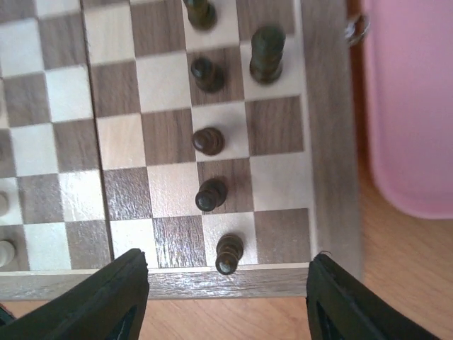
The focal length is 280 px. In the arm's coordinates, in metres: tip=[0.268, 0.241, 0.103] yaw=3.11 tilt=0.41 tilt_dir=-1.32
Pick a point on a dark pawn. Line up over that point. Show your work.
Dark pawn: pixel (230, 246)
Going straight down, the gripper lands at: (244, 223)
Error right in the picture ~ -0.008 m
Error up in the picture ~ -0.011 m
Picture right, in the arm's axes = (cos(yaw), sin(yaw)) = (cos(3.11), sin(3.11)) = (-1.000, 0.032)
Picture up, in the arm's axes = (-sin(yaw), cos(yaw)) = (-0.032, -1.000)
Move = error right * picture right + error up * picture up = -0.008 * (-1.000, 0.032) + (-0.011) * (-0.032, -1.000) = (0.008, 0.011) m
Target = tip + move = (0.268, 0.241) + (0.008, 0.011) = (0.276, 0.252) m
Length of the move = sqrt(0.008**2 + 0.011**2) = 0.014 m
Already lined up (within 0.02 m)? 0.014 < 0.02, so yes
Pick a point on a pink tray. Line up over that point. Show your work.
Pink tray: pixel (409, 39)
Going straight down, the gripper lands at: (244, 223)
Error right in the picture ~ 0.093 m
Error up in the picture ~ 0.105 m
Picture right, in the arm's axes = (cos(yaw), sin(yaw)) = (cos(3.11), sin(3.11)) = (-1.000, 0.032)
Picture up, in the arm's axes = (-sin(yaw), cos(yaw)) = (-0.032, -1.000)
Move = error right * picture right + error up * picture up = 0.093 * (-1.000, 0.032) + 0.105 * (-0.032, -1.000) = (-0.096, -0.102) m
Target = tip + move = (0.268, 0.241) + (-0.096, -0.102) = (0.172, 0.139) m
Length of the move = sqrt((-0.096)**2 + (-0.102)**2) = 0.140 m
Already lined up (within 0.02 m)? 0.140 >= 0.02, so no
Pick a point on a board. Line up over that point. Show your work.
Board: pixel (104, 173)
Going straight down, the gripper lands at: (244, 223)
Error right in the picture ~ -0.084 m
Error up in the picture ~ 0.027 m
Picture right, in the arm's axes = (cos(yaw), sin(yaw)) = (cos(3.11), sin(3.11)) = (-1.000, 0.032)
Picture up, in the arm's axes = (-sin(yaw), cos(yaw)) = (-0.032, -1.000)
Move = error right * picture right + error up * picture up = -0.084 * (-1.000, 0.032) + 0.027 * (-0.032, -1.000) = (0.083, -0.030) m
Target = tip + move = (0.268, 0.241) + (0.083, -0.030) = (0.351, 0.211) m
Length of the move = sqrt(0.083**2 + (-0.030)**2) = 0.088 m
Already lined up (within 0.02 m)? 0.088 >= 0.02, so no
